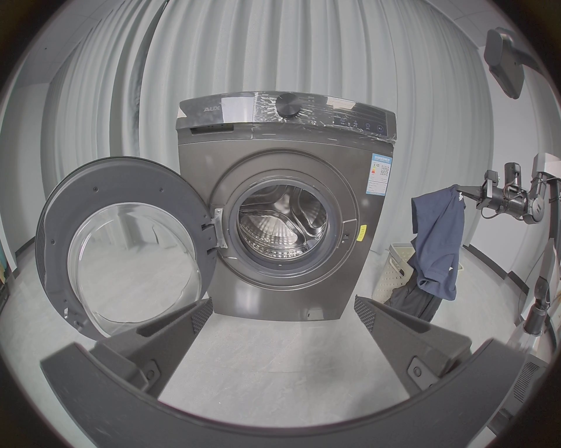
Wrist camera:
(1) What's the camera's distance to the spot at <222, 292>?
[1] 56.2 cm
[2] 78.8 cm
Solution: 1
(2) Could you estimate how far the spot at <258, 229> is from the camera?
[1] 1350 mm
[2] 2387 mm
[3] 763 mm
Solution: 3
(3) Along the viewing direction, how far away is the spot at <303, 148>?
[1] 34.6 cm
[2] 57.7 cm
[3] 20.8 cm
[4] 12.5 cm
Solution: 1
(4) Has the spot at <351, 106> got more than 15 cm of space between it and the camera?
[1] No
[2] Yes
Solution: 2
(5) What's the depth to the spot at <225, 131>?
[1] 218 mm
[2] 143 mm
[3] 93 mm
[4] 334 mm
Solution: 4
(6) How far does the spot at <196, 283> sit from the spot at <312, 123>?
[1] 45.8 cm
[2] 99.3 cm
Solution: 1
